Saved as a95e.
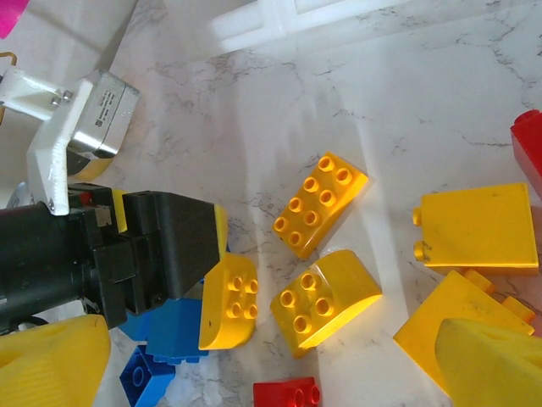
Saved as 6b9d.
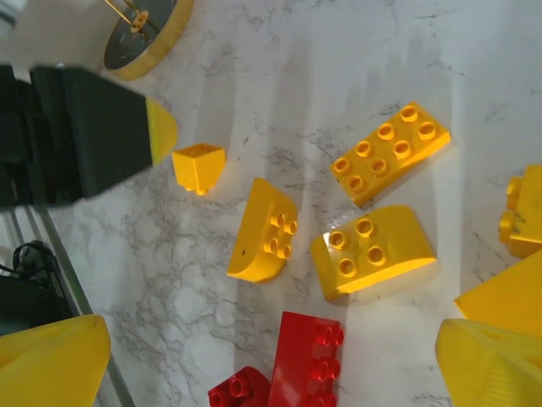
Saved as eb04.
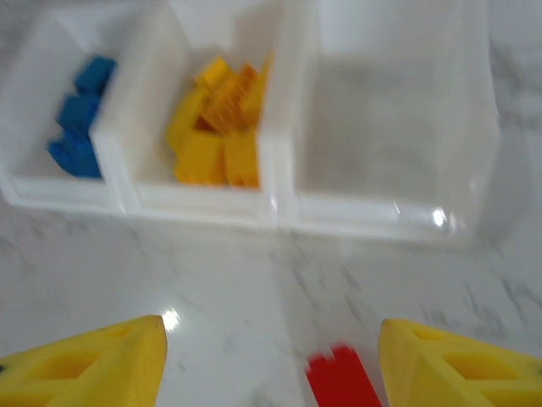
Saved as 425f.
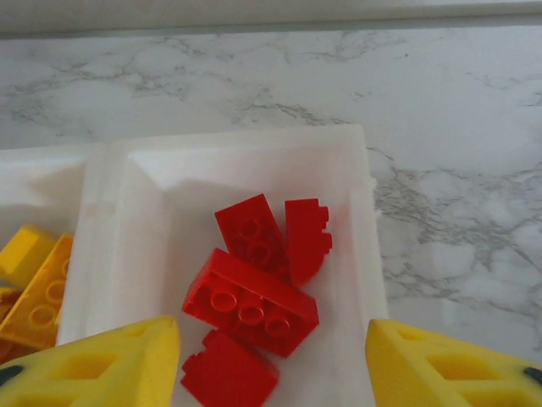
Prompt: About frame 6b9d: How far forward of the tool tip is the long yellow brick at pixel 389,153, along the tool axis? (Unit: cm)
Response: 11.9 centimeters

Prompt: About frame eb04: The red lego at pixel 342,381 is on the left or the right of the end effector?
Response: right

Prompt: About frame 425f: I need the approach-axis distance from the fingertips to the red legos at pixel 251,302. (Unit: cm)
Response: 5.8 centimeters

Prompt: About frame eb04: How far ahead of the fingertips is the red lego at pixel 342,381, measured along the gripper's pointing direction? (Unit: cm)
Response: 5.8 centimeters

